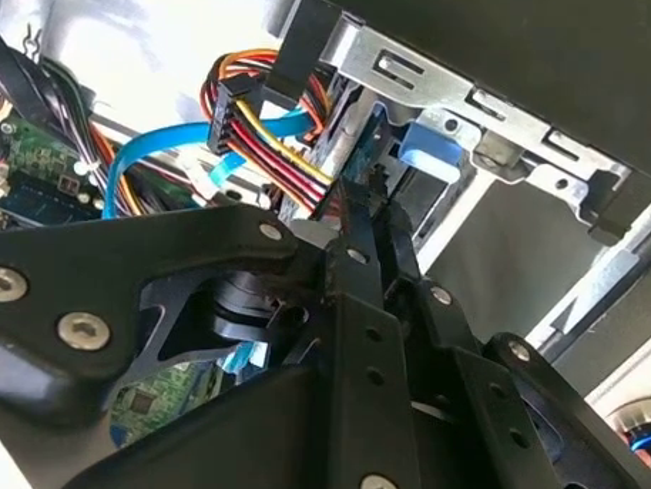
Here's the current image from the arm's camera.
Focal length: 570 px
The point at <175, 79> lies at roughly 0.304 metres from the camera.
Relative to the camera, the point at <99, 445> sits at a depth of 0.071 metres.
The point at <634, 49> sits 0.119 metres from the camera.
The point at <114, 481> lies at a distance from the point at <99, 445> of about 0.010 metres.
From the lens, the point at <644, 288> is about 0.152 metres away.
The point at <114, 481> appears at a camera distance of 0.063 metres.
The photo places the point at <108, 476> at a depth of 0.063 metres.
